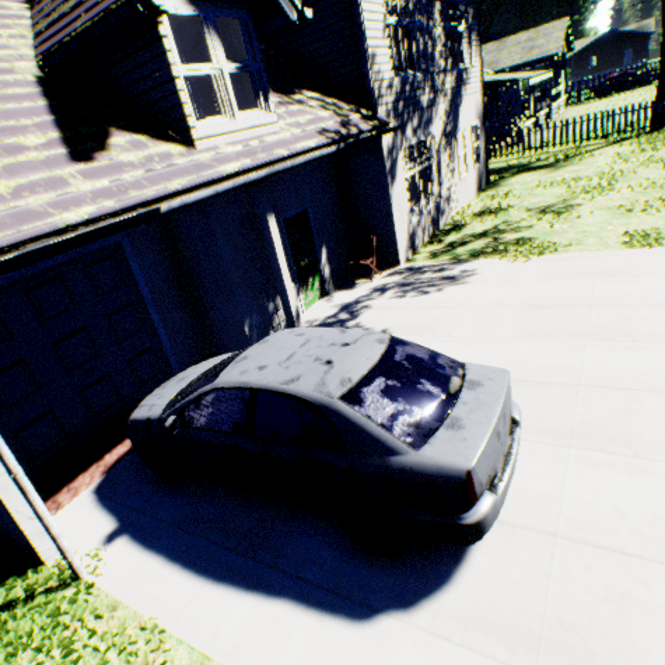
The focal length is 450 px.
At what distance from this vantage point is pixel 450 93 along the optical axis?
602 inches

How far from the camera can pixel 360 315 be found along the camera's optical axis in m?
9.67

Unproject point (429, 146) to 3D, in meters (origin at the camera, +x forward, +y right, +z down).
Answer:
(14.49, 2.90, -5.71)

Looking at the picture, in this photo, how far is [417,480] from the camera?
11.9ft

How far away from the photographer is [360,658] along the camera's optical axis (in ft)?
11.1

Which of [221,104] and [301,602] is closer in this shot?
[301,602]

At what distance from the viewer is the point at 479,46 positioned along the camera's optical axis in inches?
707

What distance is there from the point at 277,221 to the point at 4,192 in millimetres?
5863

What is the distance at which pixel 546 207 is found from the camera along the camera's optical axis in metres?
14.3

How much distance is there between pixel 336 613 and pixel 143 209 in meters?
4.63

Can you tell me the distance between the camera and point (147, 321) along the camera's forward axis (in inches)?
325

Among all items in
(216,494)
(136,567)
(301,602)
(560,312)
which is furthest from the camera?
(560,312)

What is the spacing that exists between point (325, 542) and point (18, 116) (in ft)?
19.8

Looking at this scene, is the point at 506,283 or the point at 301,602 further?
the point at 506,283

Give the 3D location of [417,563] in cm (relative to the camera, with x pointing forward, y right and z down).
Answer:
(406, 75, 210)

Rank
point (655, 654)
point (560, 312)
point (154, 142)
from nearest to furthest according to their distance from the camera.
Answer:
point (655, 654), point (154, 142), point (560, 312)

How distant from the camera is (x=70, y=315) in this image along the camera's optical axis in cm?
696

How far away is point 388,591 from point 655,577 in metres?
2.03

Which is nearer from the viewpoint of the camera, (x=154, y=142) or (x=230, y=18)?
(x=154, y=142)

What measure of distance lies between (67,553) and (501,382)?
473cm

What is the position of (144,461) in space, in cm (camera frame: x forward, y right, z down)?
(583, -258, 177)

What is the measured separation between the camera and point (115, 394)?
25.2 ft

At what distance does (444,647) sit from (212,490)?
3.16m
